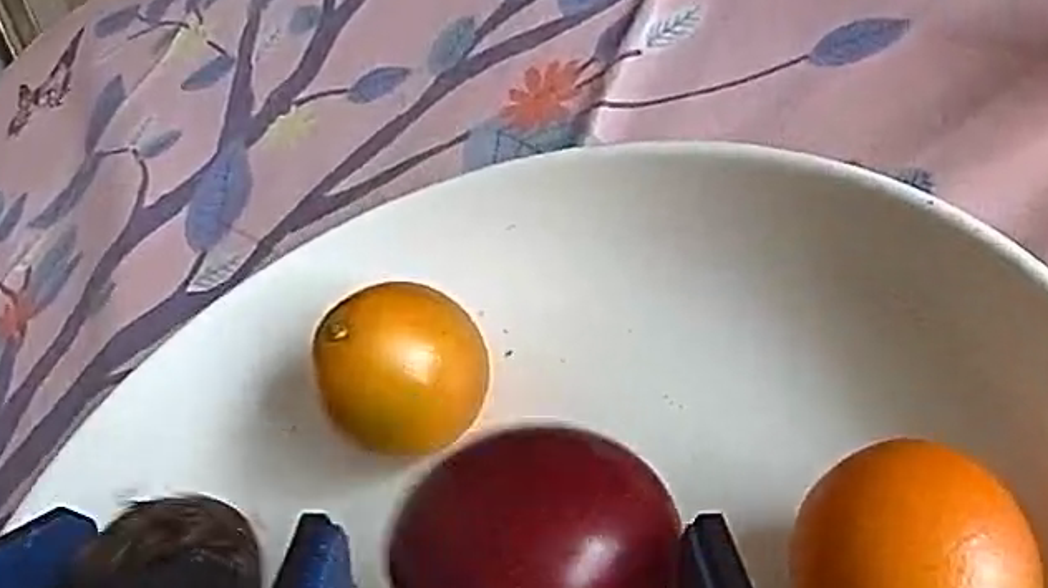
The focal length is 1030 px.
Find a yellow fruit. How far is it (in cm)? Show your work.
Pixel: (403, 363)
Endpoints: (318, 390), (484, 348)
Apparent span = √((484 - 318)² + (390 - 348)²) = 171 px
Real span ≈ 3.4 cm
Distance from the camera = focal length × real span / apparent span = 1030 × 3.4 / 171 = 20.5 cm
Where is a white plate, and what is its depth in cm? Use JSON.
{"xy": [743, 312], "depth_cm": 19.8}
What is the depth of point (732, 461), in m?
0.186
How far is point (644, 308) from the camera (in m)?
0.211
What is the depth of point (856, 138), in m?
0.231
